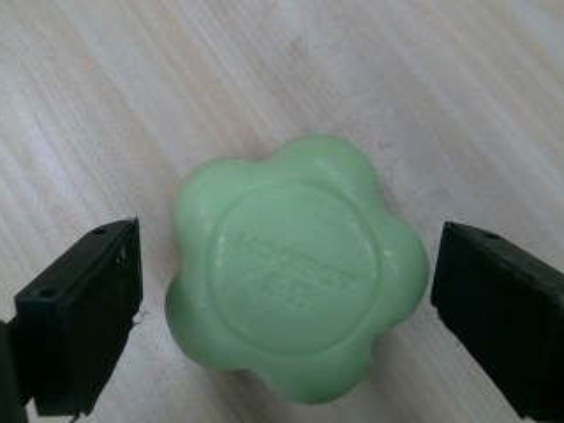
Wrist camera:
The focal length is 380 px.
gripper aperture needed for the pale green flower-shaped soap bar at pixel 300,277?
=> about 2.2 inches
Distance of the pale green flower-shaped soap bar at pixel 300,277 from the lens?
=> about 3.3 inches
